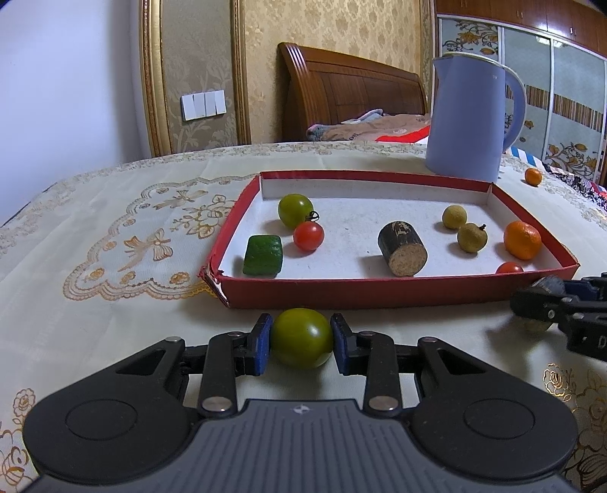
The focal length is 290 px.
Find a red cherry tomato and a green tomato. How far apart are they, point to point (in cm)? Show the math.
Red cherry tomato: at (308, 236), depth: about 23.8 cm
Green tomato: at (302, 336), depth: about 13.0 cm
Gap in the image plane: about 5.3 cm
Depth gap = 23.8 - 13.0 = 10.8 cm
Distance = sqrt(gap in the image plane^2 + depth gap^2) = sqrt(5.3^2 + 10.8^2) = 12.0 cm
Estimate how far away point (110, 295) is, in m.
0.202
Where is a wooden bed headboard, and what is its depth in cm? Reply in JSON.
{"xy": [349, 102], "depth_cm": 137.3}
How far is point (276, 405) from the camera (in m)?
0.060
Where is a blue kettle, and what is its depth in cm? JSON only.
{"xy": [472, 118], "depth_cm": 37.3}
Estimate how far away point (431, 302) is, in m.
0.185
